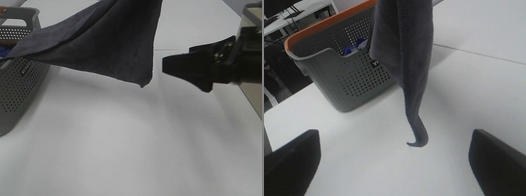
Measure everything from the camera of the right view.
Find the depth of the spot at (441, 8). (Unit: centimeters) 96.0 cm.
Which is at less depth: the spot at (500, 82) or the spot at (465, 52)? The spot at (500, 82).
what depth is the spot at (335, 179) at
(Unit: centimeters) 41.0 cm.
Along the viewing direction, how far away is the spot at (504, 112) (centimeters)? 42.3 cm.
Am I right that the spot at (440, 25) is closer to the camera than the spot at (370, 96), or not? Nope.
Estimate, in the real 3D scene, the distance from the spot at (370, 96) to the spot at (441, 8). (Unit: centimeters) 62.9 cm.
